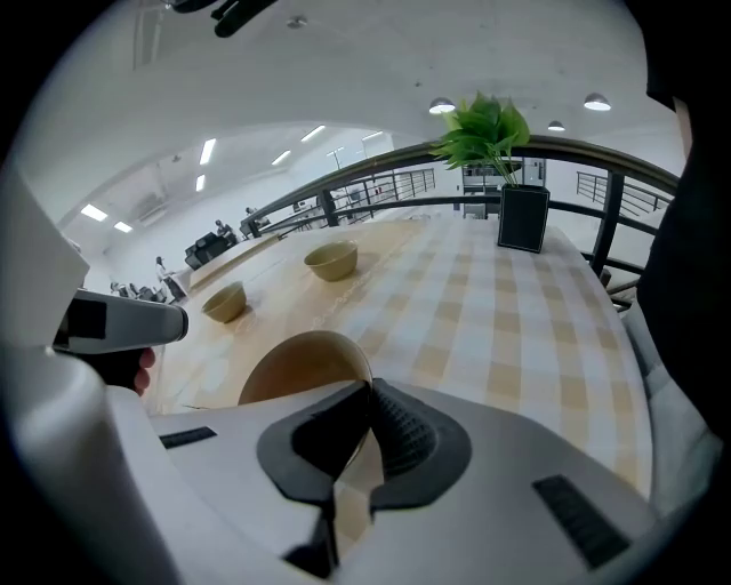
I'm trying to figure out if point column 218, row 381 or the potted plant is closer to the camera. Which?
point column 218, row 381
